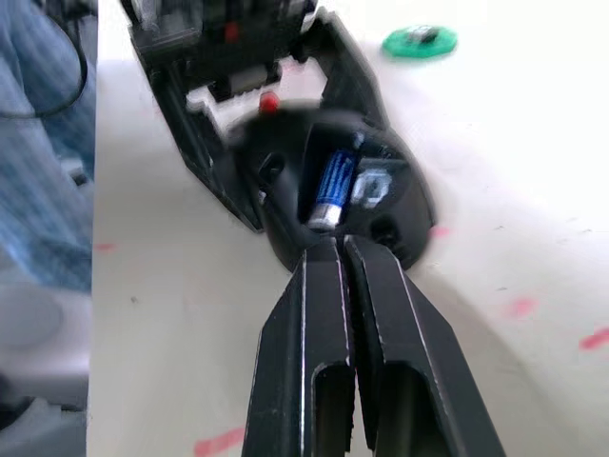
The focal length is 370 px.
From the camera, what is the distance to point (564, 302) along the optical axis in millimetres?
102

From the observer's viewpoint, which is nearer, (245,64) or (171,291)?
(171,291)

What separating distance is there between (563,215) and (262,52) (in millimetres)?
131

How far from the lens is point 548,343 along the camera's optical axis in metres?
0.095

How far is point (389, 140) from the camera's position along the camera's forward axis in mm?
128

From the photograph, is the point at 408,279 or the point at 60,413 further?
the point at 60,413

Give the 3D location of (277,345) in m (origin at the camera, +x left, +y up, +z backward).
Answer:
(0.005, -0.020, -0.062)

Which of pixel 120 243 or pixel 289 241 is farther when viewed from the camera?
pixel 120 243

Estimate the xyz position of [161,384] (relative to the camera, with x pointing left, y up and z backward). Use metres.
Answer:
(0.039, -0.043, -0.102)

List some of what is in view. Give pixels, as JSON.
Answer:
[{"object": "short gap away", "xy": [342, 246]}]

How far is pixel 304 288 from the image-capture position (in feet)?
0.225

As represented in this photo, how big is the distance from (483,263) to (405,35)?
18.1 centimetres

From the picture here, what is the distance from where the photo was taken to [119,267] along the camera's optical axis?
13.6cm

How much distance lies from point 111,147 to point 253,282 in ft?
0.428

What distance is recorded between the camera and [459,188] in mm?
140

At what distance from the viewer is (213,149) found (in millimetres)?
135

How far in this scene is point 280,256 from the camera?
0.126 m

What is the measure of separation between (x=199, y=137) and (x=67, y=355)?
26.2 centimetres
